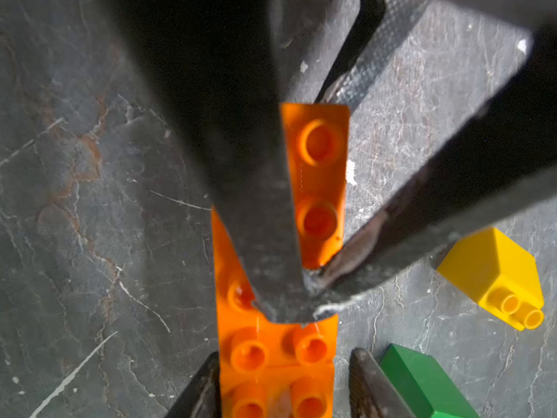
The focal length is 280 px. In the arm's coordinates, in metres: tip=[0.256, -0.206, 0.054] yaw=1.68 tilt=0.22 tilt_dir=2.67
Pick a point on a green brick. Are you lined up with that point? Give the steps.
Green brick: pixel (434, 398)
Spot straight below the gripper: (287, 367)
Offset right in the picture ≈ 0.071 m
Offset up in the picture ≈ -0.041 m
Picture right, in the arm's axes = (cos(yaw), sin(yaw)) = (cos(1.68), sin(1.68)) = (-0.109, 0.994)
Picture up, in the arm's axes = (-sin(yaw), cos(yaw)) = (-0.994, -0.109)
Move = offset right × picture right + offset up × picture up = 0.071 × (-0.109, 0.994) + (-0.041) × (-0.994, -0.109) = (0.033, 0.075) m
Target = tip + move = (0.256, -0.206) + (0.033, 0.075) = (0.289, -0.131) m
Length of the move = √(0.033² + 0.075²) = 0.082 m
Lined up (within 0.02 m)? 0.082 ≥ 0.02, so no
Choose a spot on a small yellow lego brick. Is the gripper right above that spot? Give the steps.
Small yellow lego brick: pixel (486, 265)
Spot straight below the gripper: (287, 367)
Offset right in the picture ≈ 0.092 m
Offset up in the picture ≈ 0.018 m
Picture right, in the arm's axes = (cos(yaw), sin(yaw)) = (cos(1.68), sin(1.68)) = (-0.109, 0.994)
Picture up, in the arm's axes = (-sin(yaw), cos(yaw)) = (-0.994, -0.109)
Move = offset right × picture right + offset up × picture up = 0.092 × (-0.109, 0.994) + 0.018 × (-0.994, -0.109) = (-0.028, 0.089) m
Target = tip + move = (0.256, -0.206) + (-0.028, 0.089) = (0.228, -0.117) m
Length of the move = √((-0.028)² + 0.089²) = 0.093 m
Lined up (within 0.02 m)? 0.093 ≥ 0.02, so no
